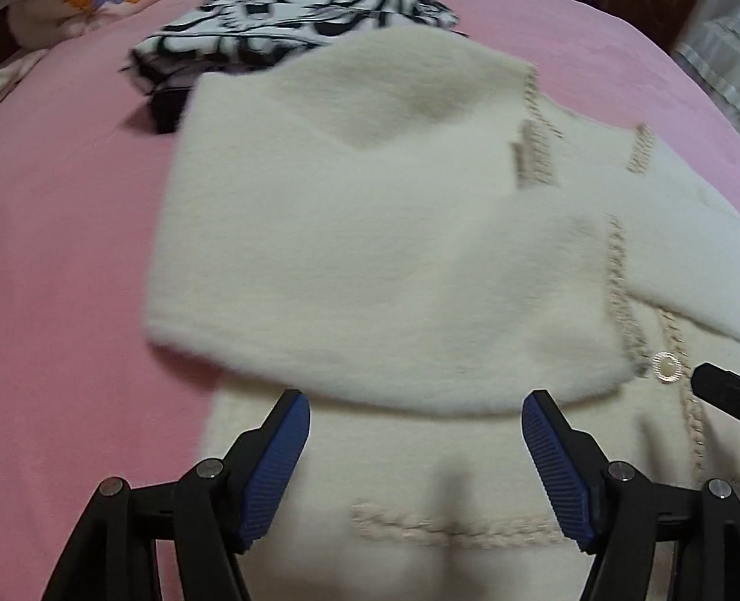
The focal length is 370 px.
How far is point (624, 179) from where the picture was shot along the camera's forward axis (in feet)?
0.93

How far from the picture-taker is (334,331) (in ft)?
0.57

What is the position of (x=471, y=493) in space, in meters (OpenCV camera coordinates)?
(0.045, 0.090, 0.150)

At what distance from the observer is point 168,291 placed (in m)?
0.16

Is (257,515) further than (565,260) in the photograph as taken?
No

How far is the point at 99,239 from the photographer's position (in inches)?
8.83

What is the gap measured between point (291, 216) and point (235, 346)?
77mm

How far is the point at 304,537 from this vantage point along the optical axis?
0.448ft

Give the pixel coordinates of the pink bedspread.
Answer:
(42, 267)

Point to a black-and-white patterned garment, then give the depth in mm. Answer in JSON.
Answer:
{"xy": [299, 21], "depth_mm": 249}

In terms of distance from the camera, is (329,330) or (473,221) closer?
(329,330)

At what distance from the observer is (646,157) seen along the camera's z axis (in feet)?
1.00

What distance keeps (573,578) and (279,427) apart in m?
0.17

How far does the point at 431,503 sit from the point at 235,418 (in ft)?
0.33

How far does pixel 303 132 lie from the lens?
0.23 m

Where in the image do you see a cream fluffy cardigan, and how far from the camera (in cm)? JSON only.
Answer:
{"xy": [389, 254], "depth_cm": 19.4}

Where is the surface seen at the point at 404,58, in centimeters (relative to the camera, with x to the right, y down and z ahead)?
(2.2, -18.8, 24.1)

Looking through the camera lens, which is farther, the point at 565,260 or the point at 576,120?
the point at 576,120

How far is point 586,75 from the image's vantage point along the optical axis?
43.0 centimetres

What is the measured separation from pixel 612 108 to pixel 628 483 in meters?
0.53
